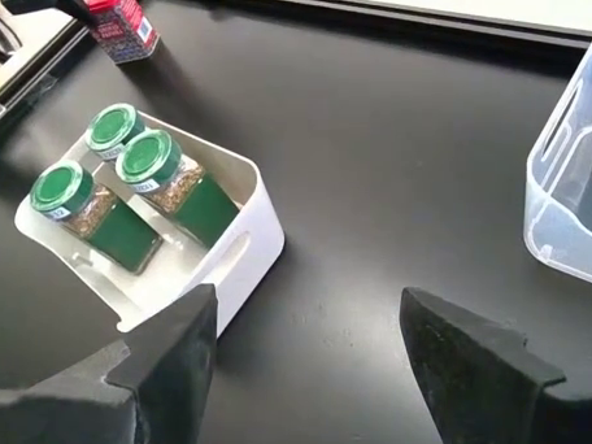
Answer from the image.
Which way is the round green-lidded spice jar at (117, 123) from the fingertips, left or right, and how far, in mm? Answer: 123 millimeters left
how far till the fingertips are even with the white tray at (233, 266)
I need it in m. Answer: roughly 0.161 meters
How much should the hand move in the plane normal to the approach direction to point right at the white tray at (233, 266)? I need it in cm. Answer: 3.7 centimeters left and 6.7 centimeters down
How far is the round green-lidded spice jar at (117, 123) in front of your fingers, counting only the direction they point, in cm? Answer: roughly 21.6 centimeters
